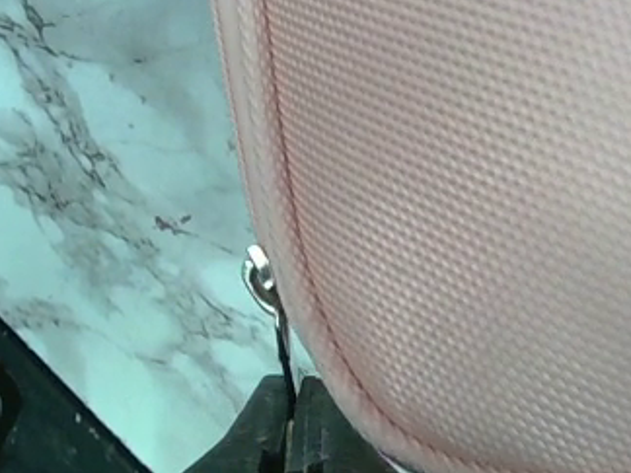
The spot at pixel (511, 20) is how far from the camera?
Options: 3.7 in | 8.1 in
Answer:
3.7 in
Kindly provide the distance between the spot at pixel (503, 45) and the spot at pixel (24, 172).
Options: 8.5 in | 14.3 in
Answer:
8.5 in
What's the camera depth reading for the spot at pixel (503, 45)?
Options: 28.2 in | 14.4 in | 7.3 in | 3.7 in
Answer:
3.7 in
